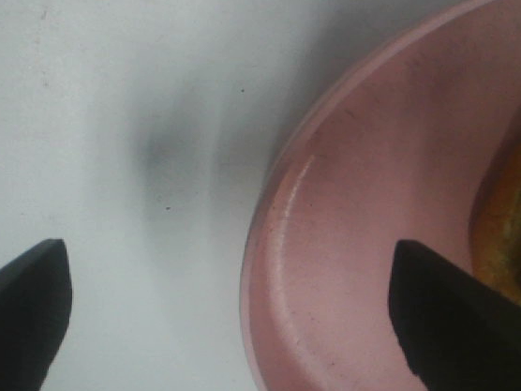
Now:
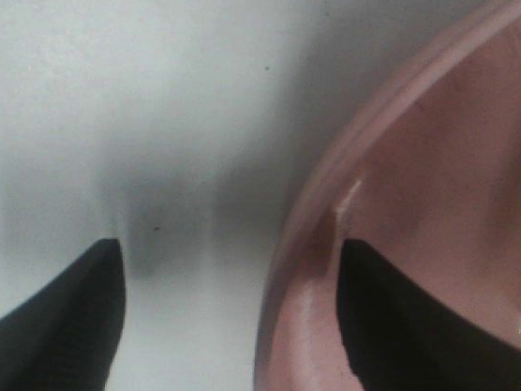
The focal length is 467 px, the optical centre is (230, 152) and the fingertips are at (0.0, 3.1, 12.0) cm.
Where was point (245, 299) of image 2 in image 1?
[230, 253]
